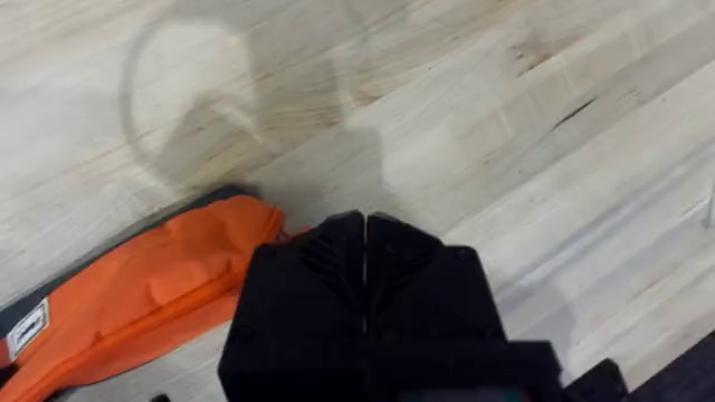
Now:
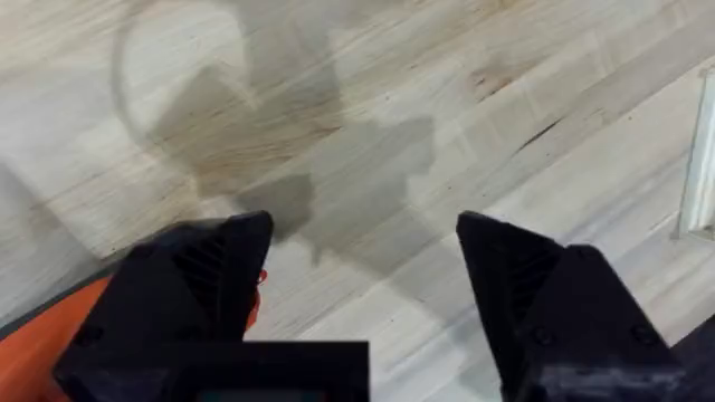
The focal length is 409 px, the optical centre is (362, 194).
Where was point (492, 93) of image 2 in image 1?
[530, 68]
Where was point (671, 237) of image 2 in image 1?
[703, 224]
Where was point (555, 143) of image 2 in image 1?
[591, 122]
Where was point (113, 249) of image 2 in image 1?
[160, 206]
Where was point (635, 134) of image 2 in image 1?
[668, 116]
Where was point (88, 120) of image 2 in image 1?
[144, 76]
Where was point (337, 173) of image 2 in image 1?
[379, 141]
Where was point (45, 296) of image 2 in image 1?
[91, 252]
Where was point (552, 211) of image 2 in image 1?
[586, 191]
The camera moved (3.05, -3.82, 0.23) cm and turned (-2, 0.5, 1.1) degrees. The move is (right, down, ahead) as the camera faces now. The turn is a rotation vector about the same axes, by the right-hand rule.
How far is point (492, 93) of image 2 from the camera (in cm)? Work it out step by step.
In image 1: (530, 68)
Lens distortion: small
Corrected for the turn = (530, 68) rotated by (2, -0.5, -1.1) degrees = (525, 49)
Parallax in y = 49 - 93 = -44 px
Pixels from centre = 49 - 194 = -145 px
Depth = (focal length * move down - pixels from centre * move ahead) / parallax = (409 * (-3.82) - (-145) * 0.23) / (-44) = (-1562.38 - (-33.35)) / (-44) = -1529.03 / (-44) = 34.8 cm
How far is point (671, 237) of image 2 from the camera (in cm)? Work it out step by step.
In image 1: (703, 224)
Lens distortion: small
Corrected for the turn = (703, 224) rotated by (2, -0.5, -1.1) degrees = (697, 203)
Parallax in y = 203 - 237 = -34 px
Pixels from centre = 203 - 194 = 9 px
Depth = (focal length * move down - pixels from centre * move ahead) / parallax = (409 * (-3.82) - 9 * 0.23) / (-34) = (-1562.38 - 2.07) / (-34) = -1564.45 / (-34) = 46.0 cm
